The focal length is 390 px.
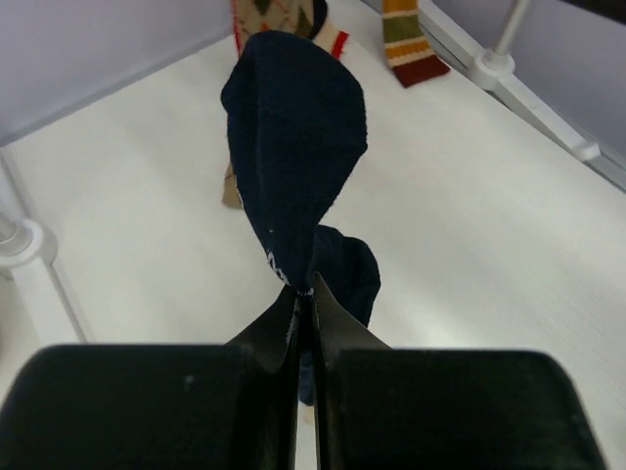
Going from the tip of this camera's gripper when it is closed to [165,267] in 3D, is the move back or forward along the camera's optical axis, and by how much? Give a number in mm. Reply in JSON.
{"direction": "forward", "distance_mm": 254}

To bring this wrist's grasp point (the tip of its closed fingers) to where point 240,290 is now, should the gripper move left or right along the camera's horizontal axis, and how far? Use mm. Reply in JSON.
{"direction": "left", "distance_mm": 72}

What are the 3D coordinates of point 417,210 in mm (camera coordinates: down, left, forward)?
(-31, -117, 436)

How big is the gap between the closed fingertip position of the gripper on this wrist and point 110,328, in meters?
0.307

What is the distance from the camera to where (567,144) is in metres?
0.475

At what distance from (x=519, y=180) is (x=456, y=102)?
0.138 metres

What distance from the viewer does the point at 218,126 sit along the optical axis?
1.614 ft

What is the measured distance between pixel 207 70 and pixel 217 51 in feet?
0.137

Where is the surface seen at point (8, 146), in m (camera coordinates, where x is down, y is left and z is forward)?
(-0.114, 0.384, 0.477)

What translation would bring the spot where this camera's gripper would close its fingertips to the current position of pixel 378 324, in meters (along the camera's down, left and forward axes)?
(0.067, -0.066, 0.227)

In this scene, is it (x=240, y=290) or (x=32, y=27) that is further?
(x=32, y=27)

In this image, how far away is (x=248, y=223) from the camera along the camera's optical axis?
427mm

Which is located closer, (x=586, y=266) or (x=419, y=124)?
(x=586, y=266)

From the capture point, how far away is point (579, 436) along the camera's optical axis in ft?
0.098

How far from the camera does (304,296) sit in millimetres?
117

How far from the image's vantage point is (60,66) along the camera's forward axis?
486 mm

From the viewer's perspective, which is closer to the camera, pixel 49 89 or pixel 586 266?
pixel 586 266

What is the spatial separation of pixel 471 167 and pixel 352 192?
0.151 meters

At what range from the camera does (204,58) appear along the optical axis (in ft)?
1.805

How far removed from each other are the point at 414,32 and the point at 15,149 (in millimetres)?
547

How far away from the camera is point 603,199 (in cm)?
44.2

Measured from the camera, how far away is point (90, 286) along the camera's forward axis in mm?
394

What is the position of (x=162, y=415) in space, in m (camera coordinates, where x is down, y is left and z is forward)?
(0.014, 0.012, 0.031)

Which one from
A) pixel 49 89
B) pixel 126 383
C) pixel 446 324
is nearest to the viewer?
pixel 126 383

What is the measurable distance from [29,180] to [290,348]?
1.676 ft

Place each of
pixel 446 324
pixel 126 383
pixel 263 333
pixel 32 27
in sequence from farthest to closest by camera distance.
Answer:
pixel 32 27 > pixel 446 324 > pixel 263 333 > pixel 126 383

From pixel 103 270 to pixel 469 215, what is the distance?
0.403 meters
